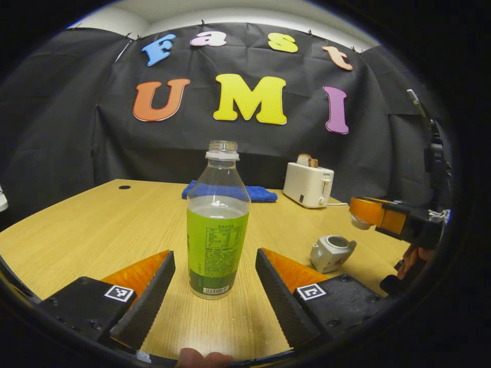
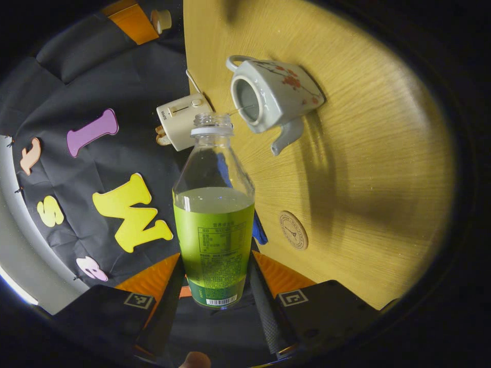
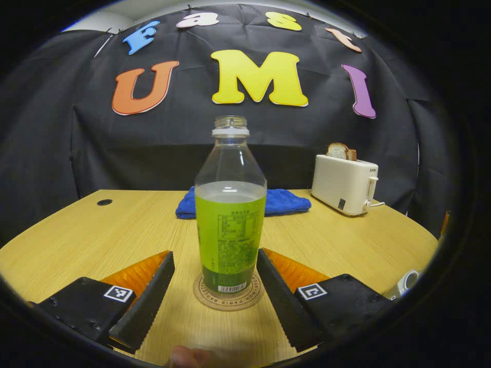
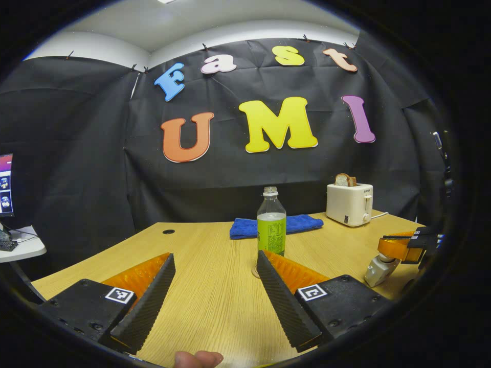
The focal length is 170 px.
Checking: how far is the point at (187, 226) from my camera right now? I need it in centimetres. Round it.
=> 63 cm.
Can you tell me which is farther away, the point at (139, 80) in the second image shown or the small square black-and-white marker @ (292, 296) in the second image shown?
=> The point at (139, 80) in the second image shown.
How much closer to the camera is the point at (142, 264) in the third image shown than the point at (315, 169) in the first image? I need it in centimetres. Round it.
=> 42 cm.
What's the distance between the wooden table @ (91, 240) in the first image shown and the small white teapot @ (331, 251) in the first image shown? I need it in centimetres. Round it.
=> 42 cm.
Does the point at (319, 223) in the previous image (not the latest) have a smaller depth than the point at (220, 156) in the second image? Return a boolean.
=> False
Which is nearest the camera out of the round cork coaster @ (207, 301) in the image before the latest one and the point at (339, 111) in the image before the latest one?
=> The round cork coaster @ (207, 301) in the image before the latest one.
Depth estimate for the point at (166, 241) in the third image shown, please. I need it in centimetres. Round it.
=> 24 cm.
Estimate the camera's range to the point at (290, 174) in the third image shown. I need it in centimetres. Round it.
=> 54 cm.
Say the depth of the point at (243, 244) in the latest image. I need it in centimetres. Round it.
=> 45 cm.
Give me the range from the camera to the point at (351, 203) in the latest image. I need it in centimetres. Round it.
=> 47 cm.
